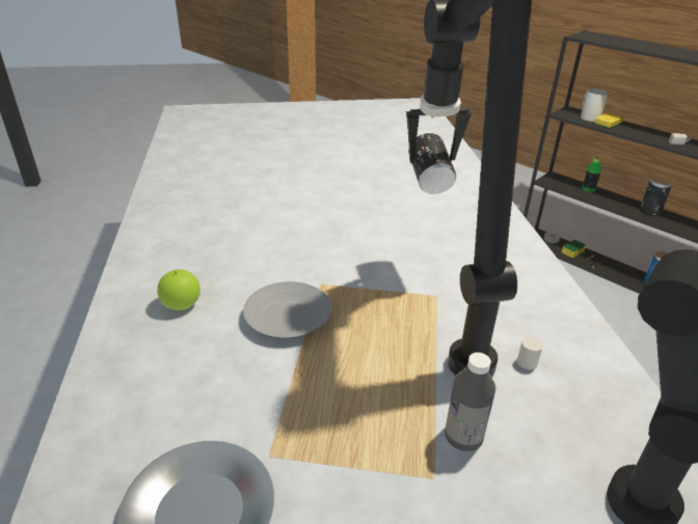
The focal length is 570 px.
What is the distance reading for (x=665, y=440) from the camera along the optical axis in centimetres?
69.2

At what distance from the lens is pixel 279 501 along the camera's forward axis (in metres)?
0.800

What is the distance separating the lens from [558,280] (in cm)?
125.6

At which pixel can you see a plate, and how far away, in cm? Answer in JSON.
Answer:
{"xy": [287, 309], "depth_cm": 114.5}

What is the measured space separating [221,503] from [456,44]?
0.788m

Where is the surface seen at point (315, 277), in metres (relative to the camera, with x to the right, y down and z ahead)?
(-0.075, 0.033, 1.246)

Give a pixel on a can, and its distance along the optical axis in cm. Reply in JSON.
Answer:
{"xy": [433, 164], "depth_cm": 106.6}

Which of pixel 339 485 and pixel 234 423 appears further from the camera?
pixel 234 423

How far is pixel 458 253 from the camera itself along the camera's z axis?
1.337 meters

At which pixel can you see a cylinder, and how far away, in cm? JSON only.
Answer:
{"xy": [530, 352], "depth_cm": 100.4}

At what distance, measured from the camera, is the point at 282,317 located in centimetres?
112.3

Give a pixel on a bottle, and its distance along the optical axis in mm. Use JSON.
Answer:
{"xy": [471, 404], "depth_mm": 820}

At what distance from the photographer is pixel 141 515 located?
2.517ft

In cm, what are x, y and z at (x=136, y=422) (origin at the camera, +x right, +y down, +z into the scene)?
(-34.3, 25.9, 90.8)

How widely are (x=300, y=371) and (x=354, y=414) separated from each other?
0.134 meters

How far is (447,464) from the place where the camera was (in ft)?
2.815

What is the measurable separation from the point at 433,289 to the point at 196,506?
649 millimetres

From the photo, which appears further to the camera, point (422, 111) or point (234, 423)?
point (422, 111)

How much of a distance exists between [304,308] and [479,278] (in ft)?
1.310

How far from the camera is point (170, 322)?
1109 mm
